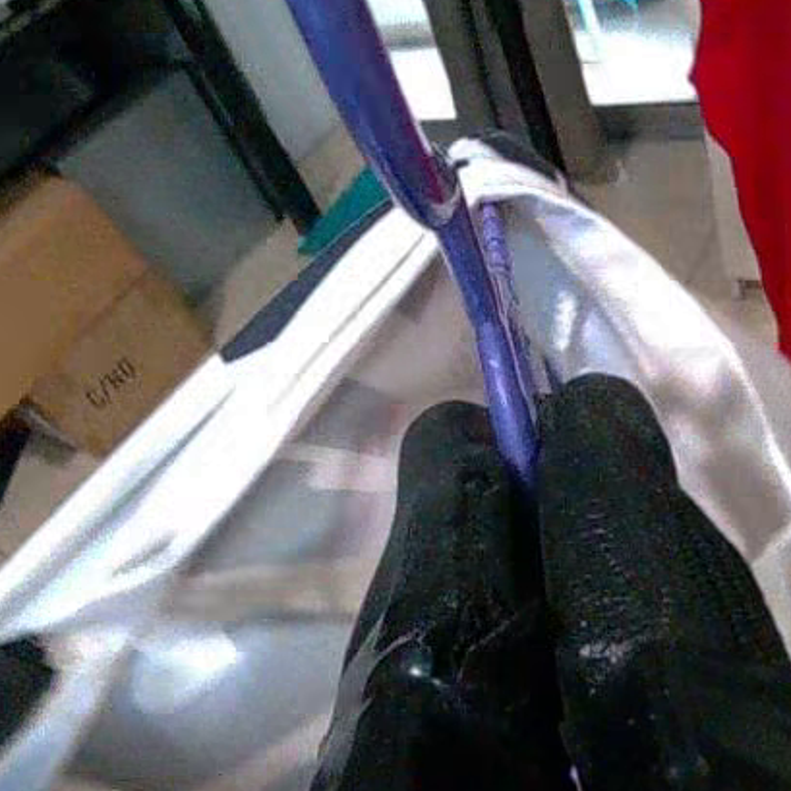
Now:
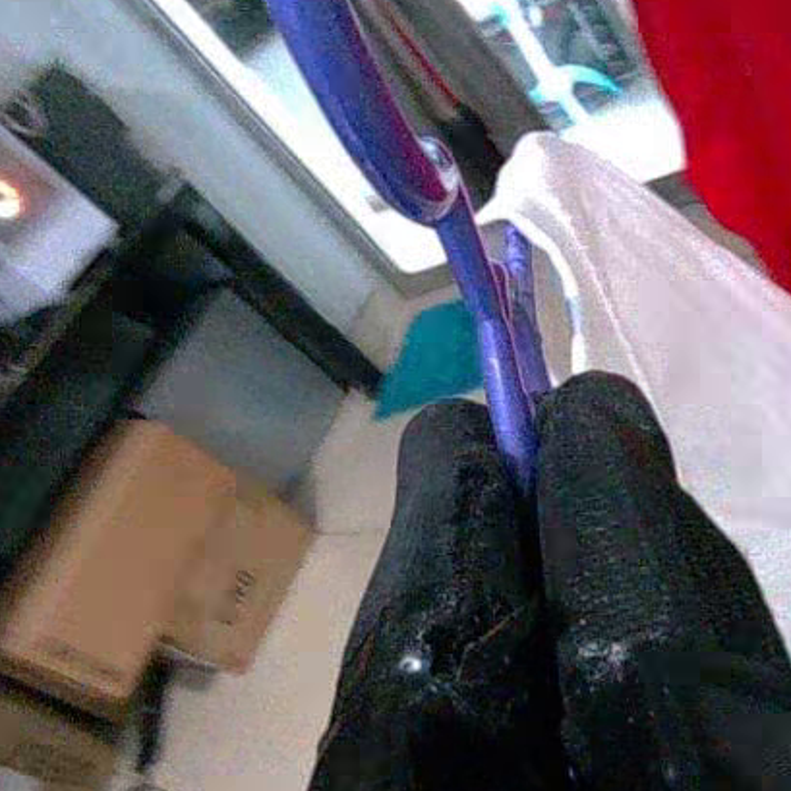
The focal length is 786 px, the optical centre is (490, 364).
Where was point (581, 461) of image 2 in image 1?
on the gripper
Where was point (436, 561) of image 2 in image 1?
on the gripper
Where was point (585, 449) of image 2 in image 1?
on the gripper
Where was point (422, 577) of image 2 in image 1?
on the gripper
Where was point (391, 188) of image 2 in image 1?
on the gripper
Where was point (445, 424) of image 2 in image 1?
on the gripper
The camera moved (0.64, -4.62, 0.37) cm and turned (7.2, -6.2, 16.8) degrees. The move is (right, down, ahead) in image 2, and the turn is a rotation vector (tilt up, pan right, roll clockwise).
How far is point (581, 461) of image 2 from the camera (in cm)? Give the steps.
Same point in image 1: it moves with the camera, so can't triangulate
Depth by eye ≈ 7.2 cm
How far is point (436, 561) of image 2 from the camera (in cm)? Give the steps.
Same point in image 1: it moves with the camera, so can't triangulate
Depth by eye ≈ 6.4 cm
